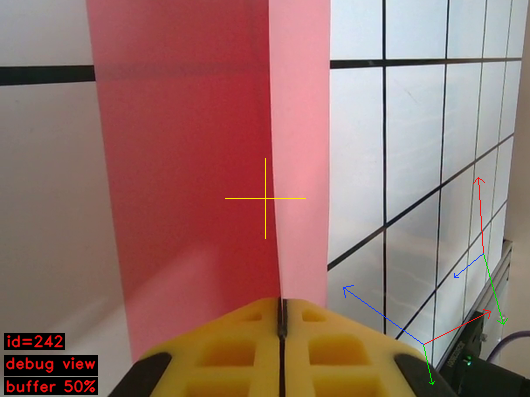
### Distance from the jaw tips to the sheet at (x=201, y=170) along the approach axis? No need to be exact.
approximately 4cm

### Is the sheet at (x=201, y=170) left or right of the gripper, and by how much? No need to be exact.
left: 3cm

